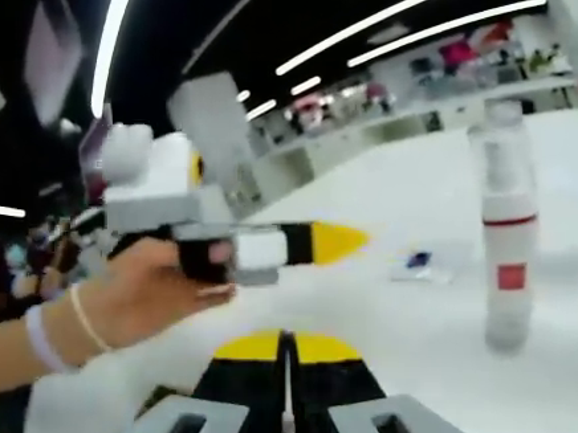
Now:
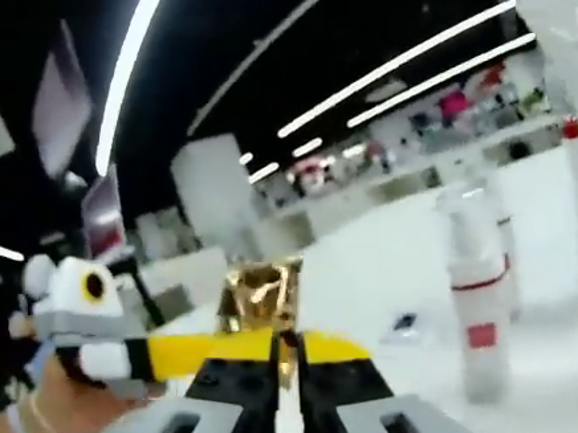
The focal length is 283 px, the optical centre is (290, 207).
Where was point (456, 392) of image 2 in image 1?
[475, 336]
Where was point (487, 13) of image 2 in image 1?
out of view
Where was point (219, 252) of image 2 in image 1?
[217, 189]
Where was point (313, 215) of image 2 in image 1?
[312, 152]
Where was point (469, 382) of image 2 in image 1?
[492, 325]
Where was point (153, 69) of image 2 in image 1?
[147, 10]
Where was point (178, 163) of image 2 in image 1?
[173, 102]
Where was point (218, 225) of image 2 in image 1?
[215, 163]
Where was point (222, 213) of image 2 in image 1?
[219, 151]
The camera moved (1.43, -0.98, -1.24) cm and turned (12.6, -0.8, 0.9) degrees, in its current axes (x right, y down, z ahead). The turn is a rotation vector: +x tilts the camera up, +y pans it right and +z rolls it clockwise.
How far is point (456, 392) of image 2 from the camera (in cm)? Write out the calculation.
In image 1: (475, 336)
Lens distortion: too large to triangulate
Depth by eye ~ 12.6 cm
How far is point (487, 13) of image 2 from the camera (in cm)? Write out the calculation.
In image 1: out of view, so can't triangulate
Depth by eye ~ 265.3 cm
